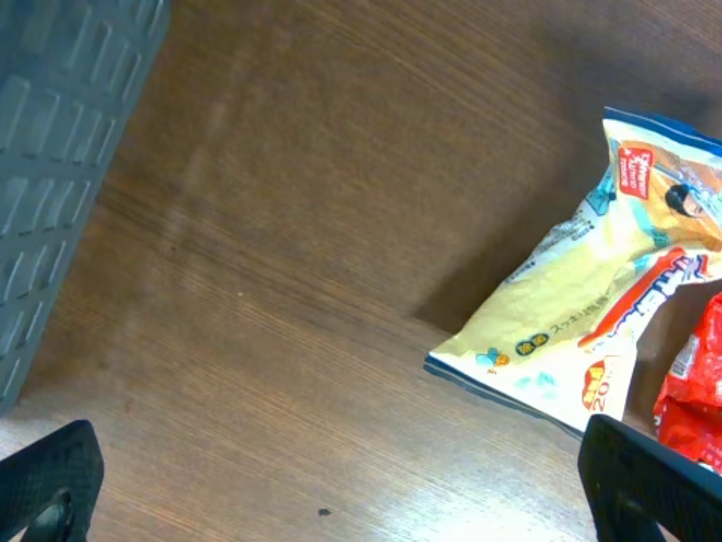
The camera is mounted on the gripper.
Give me the in-plane correction for aiming the gripper at the grey basket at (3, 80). Give it in centimetres. Answer: Left 11.0 cm, then up 5.9 cm
Give me the fingertip distance to the yellow snack bag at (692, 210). Give it in centimetres. Answer: 23.0 cm
would 5 cm of forward travel leave the gripper short of the grey basket Answer: Yes
